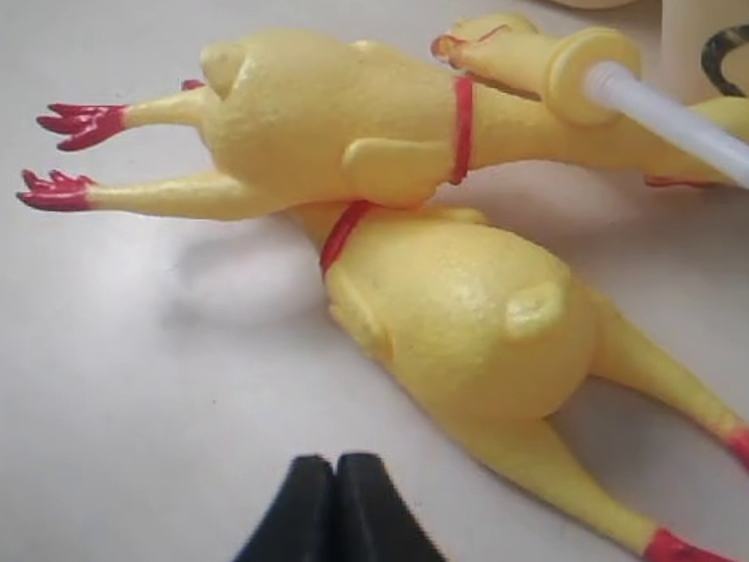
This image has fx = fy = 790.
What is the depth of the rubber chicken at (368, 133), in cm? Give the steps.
Actual size ≈ 7.3 cm
Edges: (363, 42), (373, 202)
Size in the image = √((373 − 363)² + (202 − 42)²) = 160 px
Distance from the camera = focal length × actual size ÷ size in the image = 790 × 7.3 ÷ 160 = 36.0 cm
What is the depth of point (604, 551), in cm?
31.8
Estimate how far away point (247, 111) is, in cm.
33.4
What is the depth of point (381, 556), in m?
0.09
